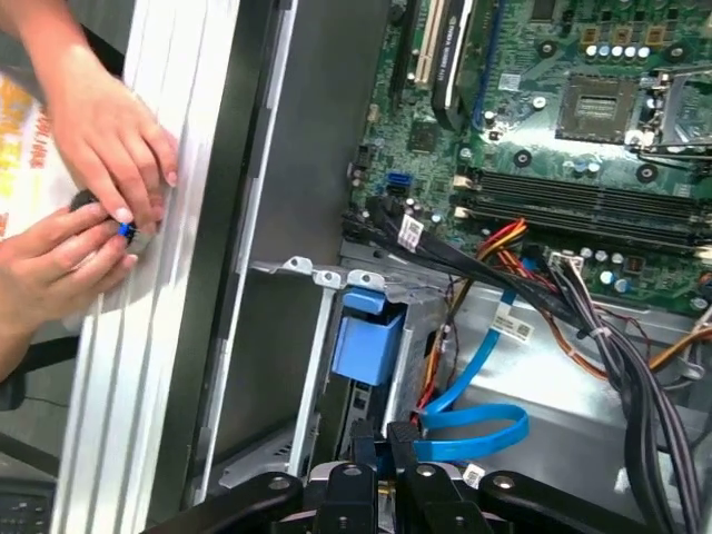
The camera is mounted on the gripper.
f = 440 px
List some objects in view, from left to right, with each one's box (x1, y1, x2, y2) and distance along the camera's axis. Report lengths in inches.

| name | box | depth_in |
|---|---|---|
| white plastic bag | [0, 70, 82, 335] | 22.8 |
| blue plastic drive bracket | [332, 288, 404, 386] | 7.6 |
| green motherboard | [352, 0, 712, 315] | 11.2 |
| blue flat cable | [414, 291, 528, 462] | 9.3 |
| black cable bundle | [551, 264, 701, 534] | 8.1 |

